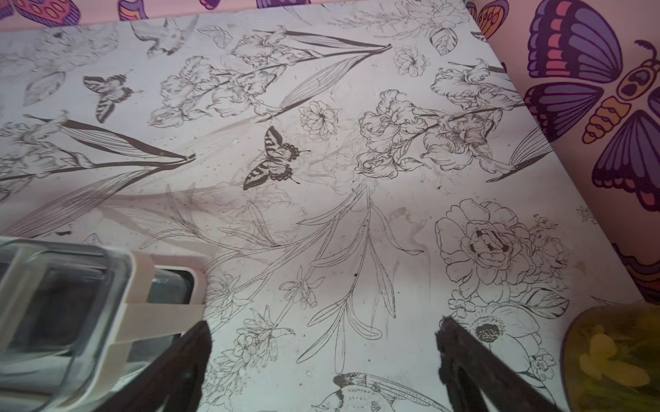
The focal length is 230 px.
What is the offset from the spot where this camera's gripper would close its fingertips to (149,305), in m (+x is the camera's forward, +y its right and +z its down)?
(0.056, -0.115, 0.012)

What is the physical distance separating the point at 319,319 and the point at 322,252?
2.41 inches

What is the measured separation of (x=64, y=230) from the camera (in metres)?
0.254

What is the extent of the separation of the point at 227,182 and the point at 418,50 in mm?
349

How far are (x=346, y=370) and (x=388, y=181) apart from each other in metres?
0.190

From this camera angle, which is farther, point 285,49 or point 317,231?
point 285,49

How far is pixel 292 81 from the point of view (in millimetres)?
344

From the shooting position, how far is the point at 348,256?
0.248m

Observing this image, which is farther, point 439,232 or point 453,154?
point 453,154

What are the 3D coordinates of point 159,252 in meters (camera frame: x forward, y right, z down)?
(0.247, -0.176, 0.050)

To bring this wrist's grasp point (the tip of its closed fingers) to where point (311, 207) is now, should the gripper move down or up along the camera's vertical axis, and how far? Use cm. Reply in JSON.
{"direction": "up", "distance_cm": 4.5}

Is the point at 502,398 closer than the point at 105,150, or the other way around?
the point at 502,398

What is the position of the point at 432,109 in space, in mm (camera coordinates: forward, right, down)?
(326, 152, -121)

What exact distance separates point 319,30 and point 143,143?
1.032ft

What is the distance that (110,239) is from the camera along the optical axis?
252mm

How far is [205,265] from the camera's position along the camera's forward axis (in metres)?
0.243

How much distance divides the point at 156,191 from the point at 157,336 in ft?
0.561

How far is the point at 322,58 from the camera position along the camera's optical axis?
1.194ft

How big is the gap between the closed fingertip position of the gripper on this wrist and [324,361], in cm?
14.4

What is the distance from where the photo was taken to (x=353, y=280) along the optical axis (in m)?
0.239

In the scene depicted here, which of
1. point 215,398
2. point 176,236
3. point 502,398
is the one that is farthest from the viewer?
point 176,236

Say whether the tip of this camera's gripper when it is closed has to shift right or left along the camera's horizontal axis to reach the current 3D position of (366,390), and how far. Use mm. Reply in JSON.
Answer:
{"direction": "right", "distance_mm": 37}

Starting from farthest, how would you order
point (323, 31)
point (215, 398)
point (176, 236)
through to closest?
point (323, 31) → point (176, 236) → point (215, 398)

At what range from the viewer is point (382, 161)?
29.3cm

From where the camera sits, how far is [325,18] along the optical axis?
0.403m

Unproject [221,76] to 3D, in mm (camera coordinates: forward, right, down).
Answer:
(347, -154, -176)

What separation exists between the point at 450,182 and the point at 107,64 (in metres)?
0.520
